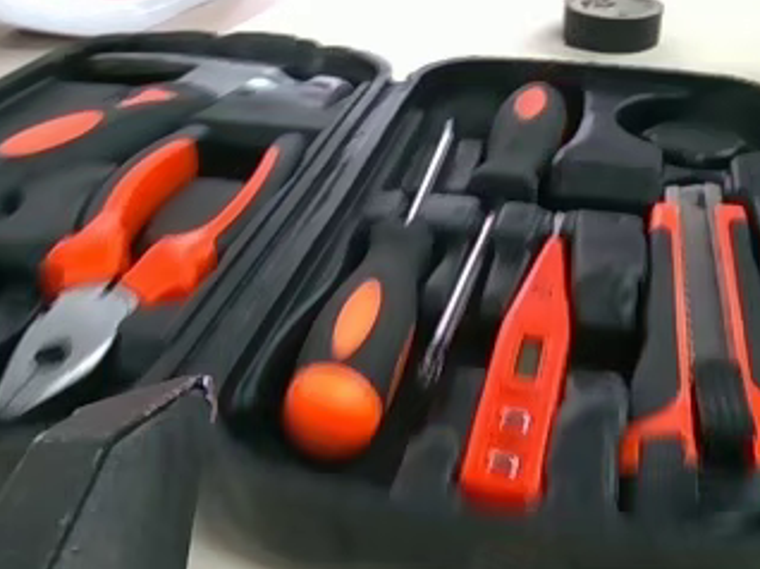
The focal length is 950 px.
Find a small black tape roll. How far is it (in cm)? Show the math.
Pixel: (603, 22)
Edge pixels: (565, 21), (660, 21)
Size in pixels = 660 − 565 = 95 px
True size ≈ 4.6 cm
Depth = focal length × true size ÷ size in pixels = 950 × 4.6 ÷ 95 = 46.0 cm
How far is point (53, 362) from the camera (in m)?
0.221
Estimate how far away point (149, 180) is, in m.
0.293
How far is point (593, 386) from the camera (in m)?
0.216
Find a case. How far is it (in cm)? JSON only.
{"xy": [651, 137], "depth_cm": 33.6}
